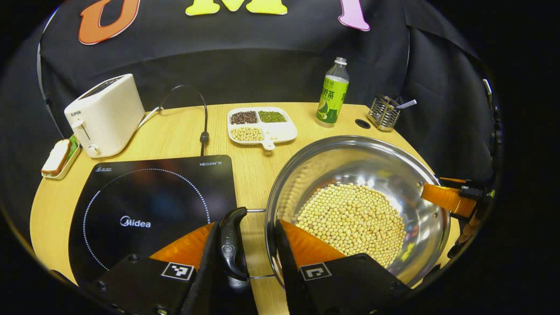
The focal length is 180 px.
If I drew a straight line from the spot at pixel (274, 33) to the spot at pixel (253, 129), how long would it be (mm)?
412 mm.
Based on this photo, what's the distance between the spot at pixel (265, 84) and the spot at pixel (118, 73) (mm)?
542 mm.
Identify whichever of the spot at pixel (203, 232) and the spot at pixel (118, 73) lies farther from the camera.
The spot at pixel (118, 73).
